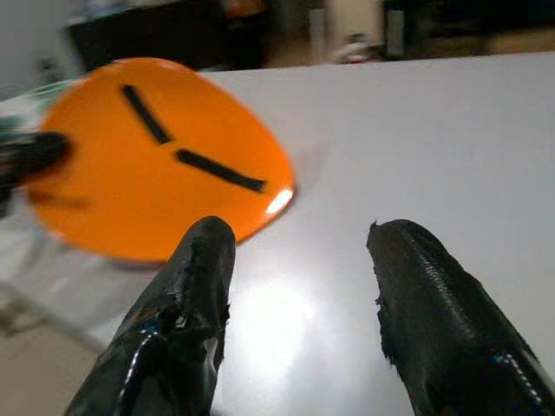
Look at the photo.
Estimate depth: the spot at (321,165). 0.368 metres.
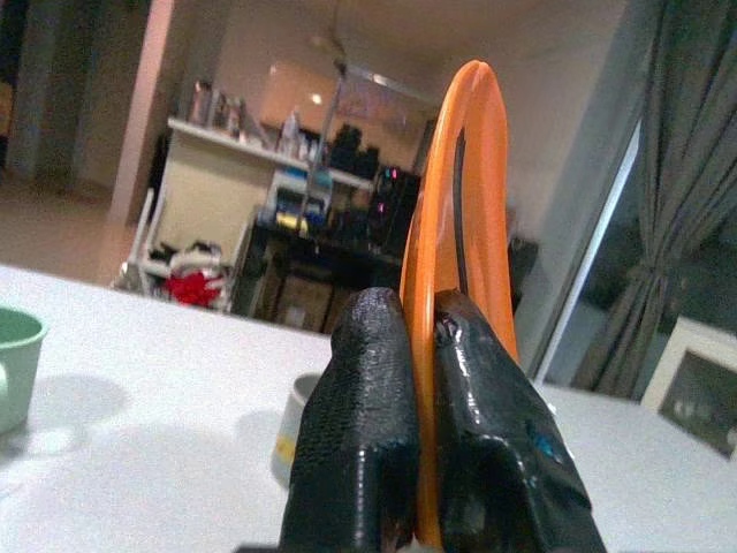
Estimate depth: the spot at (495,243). 0.197 metres.
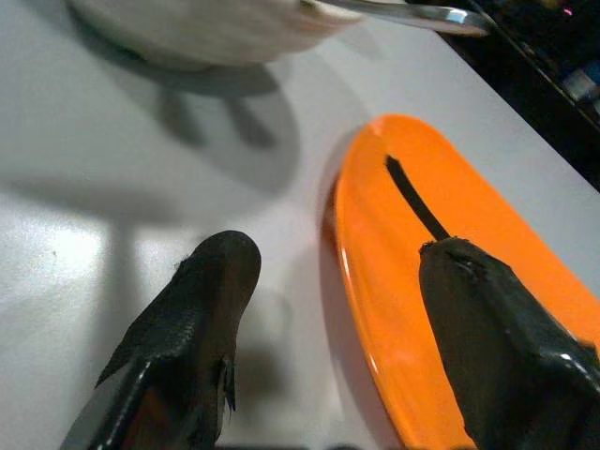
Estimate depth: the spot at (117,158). 0.132 metres.
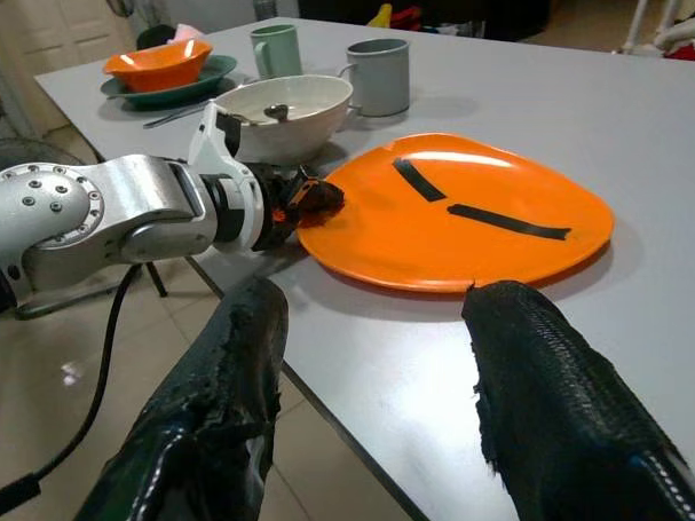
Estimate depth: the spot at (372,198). 0.401 metres.
